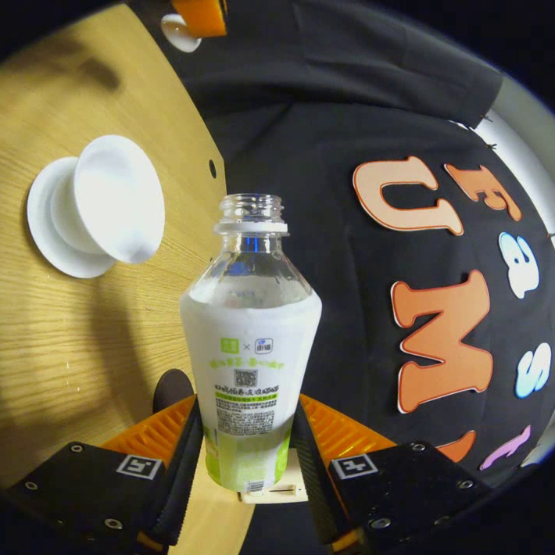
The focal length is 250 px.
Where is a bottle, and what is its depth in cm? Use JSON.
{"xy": [252, 306], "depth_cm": 8.5}
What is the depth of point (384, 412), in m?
0.474
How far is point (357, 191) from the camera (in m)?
0.598
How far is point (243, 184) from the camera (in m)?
0.687
